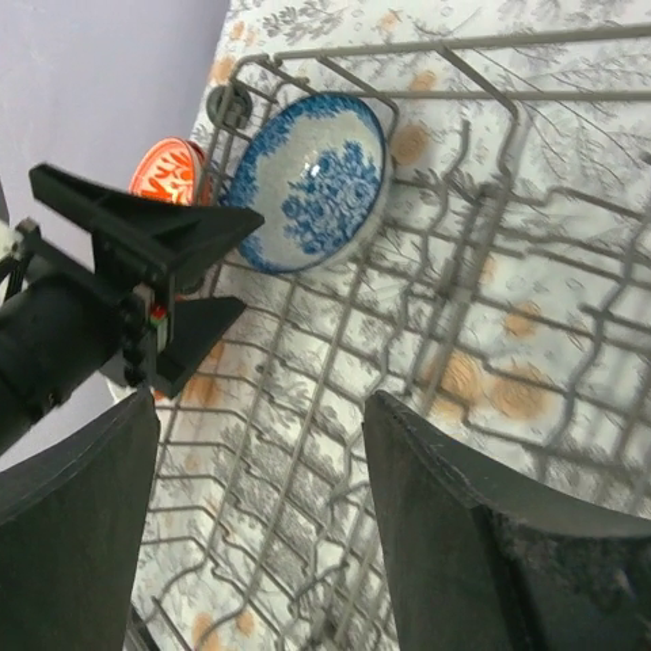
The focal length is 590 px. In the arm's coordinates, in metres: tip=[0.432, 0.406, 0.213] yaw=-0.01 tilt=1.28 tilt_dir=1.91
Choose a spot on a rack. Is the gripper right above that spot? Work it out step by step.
Rack: pixel (278, 541)
Where the gripper would land: (588, 436)
Offset right in the image ≈ -0.221 m
Offset up in the image ≈ -0.062 m
Image right, in the arm's axes = (cos(yaw), sin(yaw)) = (cos(-0.01), sin(-0.01)) = (1.000, -0.010)
Image up, in the arm's axes = (-sin(yaw), cos(yaw)) = (0.010, 1.000)
Move = offset right * image right + offset up * image up = -0.221 * (1.000, -0.010) + (-0.062) * (0.010, 1.000) = (-0.222, -0.060) m
Target = tip + move = (0.432, 0.406) + (-0.222, -0.060) = (0.210, 0.346) m
Length of the move = sqrt((-0.222)^2 + (-0.060)^2) = 0.230 m
Lined up (within 0.02 m)? 0.230 >= 0.02, so no
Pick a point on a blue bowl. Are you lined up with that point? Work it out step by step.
Blue bowl: pixel (313, 170)
Where the gripper would land: (588, 436)
Offset right in the image ≈ -0.127 m
Offset up in the image ≈ 0.178 m
Image right, in the arm's axes = (cos(yaw), sin(yaw)) = (cos(-0.01), sin(-0.01)) = (1.000, -0.010)
Image up, in the arm's axes = (-sin(yaw), cos(yaw)) = (0.010, 1.000)
Move = offset right * image right + offset up * image up = -0.127 * (1.000, -0.010) + 0.178 * (0.010, 1.000) = (-0.125, 0.179) m
Target = tip + move = (0.432, 0.406) + (-0.125, 0.179) = (0.307, 0.585) m
Length of the move = sqrt((-0.125)^2 + 0.179^2) = 0.218 m
Lined up (within 0.02 m)? 0.218 >= 0.02, so no
